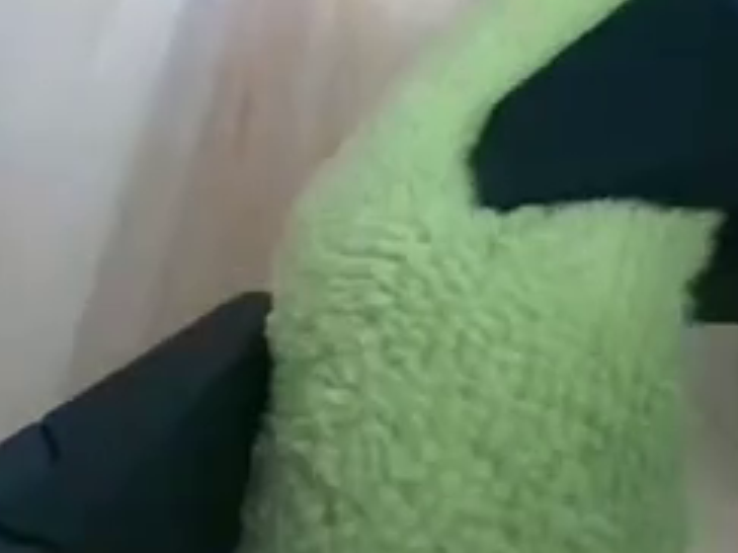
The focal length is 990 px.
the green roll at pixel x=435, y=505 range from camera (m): 0.088
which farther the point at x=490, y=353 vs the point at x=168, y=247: point at x=168, y=247
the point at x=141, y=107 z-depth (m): 0.138
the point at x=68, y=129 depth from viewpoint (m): 0.132
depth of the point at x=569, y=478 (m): 0.090
